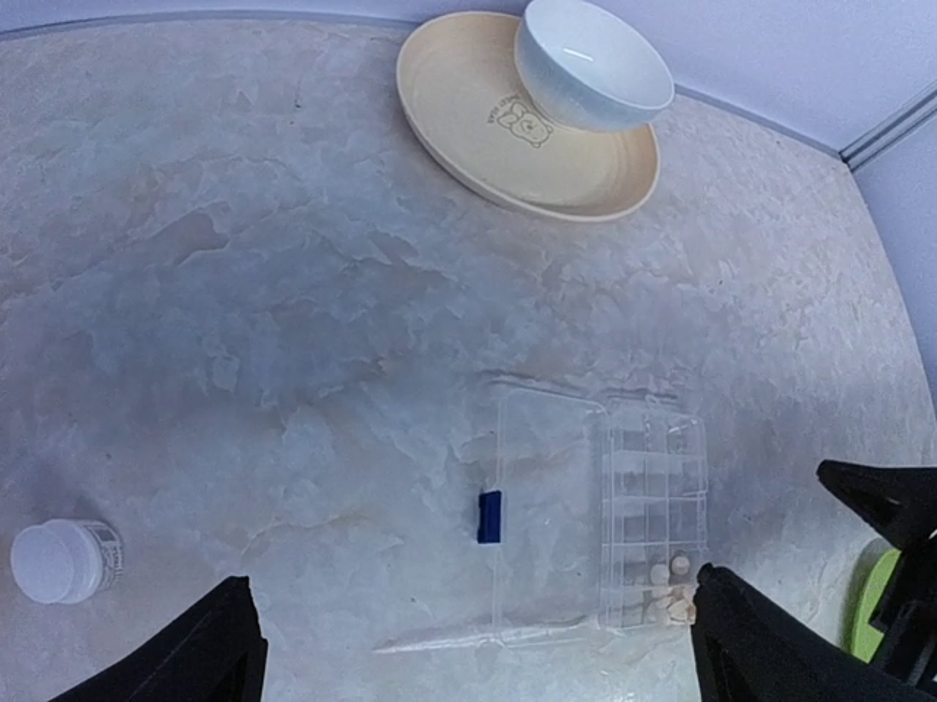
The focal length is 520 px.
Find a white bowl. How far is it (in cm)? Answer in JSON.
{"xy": [586, 59], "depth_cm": 34.5}
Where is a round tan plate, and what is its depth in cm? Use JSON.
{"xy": [483, 146], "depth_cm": 32.2}
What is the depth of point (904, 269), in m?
0.567
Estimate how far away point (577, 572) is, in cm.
25.5
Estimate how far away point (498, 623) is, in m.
0.233
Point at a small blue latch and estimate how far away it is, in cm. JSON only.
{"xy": [491, 515], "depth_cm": 24.3}
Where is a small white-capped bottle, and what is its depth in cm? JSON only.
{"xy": [59, 560], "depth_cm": 13.0}
